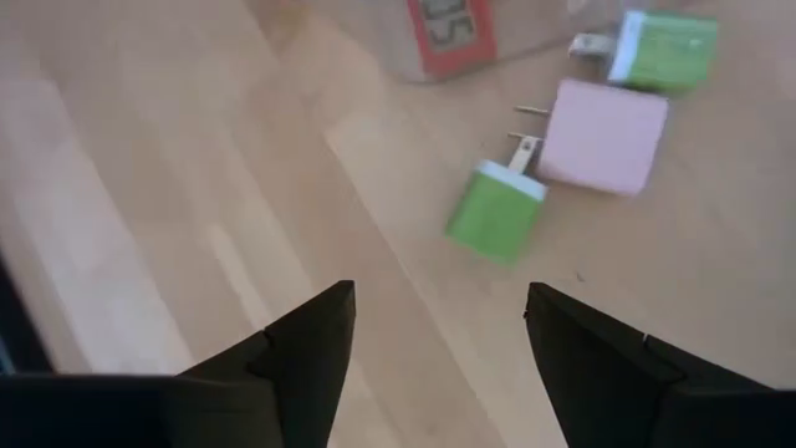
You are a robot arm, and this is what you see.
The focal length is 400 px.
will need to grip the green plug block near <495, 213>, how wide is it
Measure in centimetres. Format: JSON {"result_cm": 3.3}
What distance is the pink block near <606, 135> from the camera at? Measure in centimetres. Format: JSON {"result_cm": 16.9}
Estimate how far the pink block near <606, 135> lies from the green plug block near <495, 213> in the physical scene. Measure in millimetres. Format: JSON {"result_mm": 56}
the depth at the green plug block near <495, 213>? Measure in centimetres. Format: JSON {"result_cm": 17.8}
